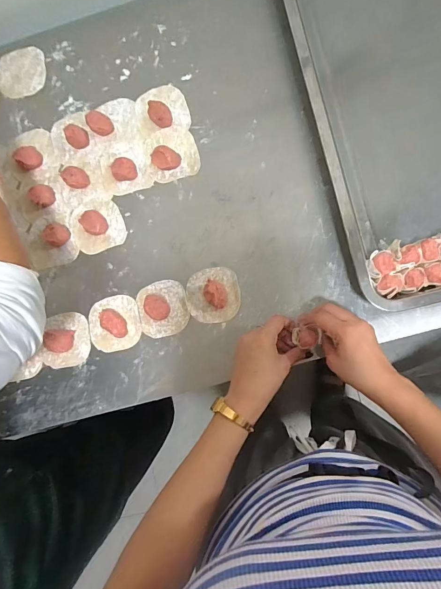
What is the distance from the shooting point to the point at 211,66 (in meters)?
0.55

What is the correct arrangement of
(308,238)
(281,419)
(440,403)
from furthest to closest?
(281,419) → (440,403) → (308,238)

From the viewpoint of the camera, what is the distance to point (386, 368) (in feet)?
1.23

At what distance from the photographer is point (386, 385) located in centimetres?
36.3

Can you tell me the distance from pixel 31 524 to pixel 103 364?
21.1 centimetres

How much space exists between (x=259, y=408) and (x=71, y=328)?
0.30 m

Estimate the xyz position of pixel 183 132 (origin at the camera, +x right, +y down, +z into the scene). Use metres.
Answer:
(-0.055, -0.239, 0.535)

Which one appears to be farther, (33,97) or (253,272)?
(33,97)

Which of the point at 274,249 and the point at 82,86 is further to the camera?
the point at 82,86

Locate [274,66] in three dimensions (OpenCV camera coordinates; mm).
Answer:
(82, -338, 536)

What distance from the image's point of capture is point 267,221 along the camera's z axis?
0.50m

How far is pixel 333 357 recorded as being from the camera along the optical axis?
15.90 inches

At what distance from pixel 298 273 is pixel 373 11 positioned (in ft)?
1.34

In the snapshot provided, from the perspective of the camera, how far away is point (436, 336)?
1.15 meters

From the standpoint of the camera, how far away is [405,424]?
0.34 meters

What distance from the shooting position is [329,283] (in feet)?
1.58

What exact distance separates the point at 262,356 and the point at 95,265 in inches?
11.47

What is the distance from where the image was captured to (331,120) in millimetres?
504

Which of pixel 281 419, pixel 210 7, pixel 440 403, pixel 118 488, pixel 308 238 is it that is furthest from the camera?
pixel 281 419

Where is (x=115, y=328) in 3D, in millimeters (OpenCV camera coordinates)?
(-147, 48, 496)

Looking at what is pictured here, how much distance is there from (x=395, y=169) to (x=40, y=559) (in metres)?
0.69

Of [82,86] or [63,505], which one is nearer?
[63,505]

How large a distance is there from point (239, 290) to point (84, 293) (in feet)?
0.76
